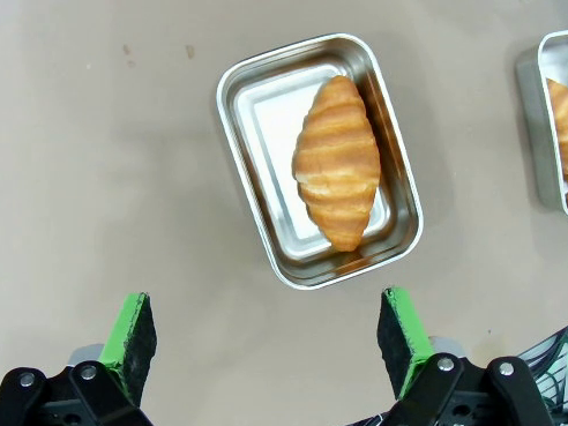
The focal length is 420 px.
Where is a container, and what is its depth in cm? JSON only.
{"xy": [267, 92], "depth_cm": 35.6}
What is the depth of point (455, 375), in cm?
8.5
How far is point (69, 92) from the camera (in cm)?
35.3
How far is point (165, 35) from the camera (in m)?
0.349
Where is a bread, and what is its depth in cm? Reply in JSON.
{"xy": [336, 163], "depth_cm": 32.2}
